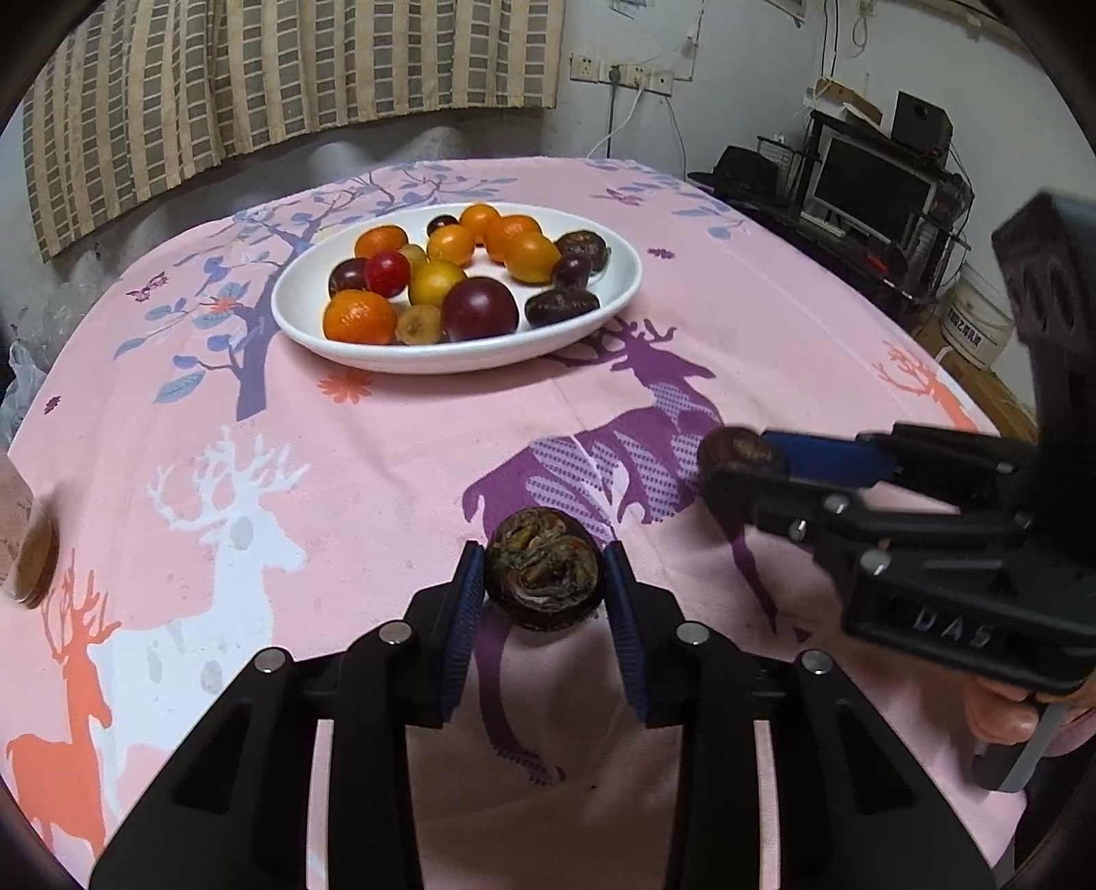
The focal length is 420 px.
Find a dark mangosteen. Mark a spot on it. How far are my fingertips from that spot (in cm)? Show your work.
Where the fingertips would meet: pixel (541, 560), depth ≈ 13.1 cm
Dark mangosteen: pixel (545, 578), depth ≈ 10.7 cm
Ahead = object depth - fingertip depth = 10.7 - 13.1 = -2.4 cm
Right of the fingertips ≈ 0.1 cm
Down from the fingertips ≈ -0.1 cm
Total distance = sqrt(ahead^2 + right^2 + down^2) = sqrt((-2.4)^2 + 0.1^2 + (-0.1)^2) = 2.4 cm
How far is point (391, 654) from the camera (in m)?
0.070
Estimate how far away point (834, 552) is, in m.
0.084
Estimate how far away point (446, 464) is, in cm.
18.3
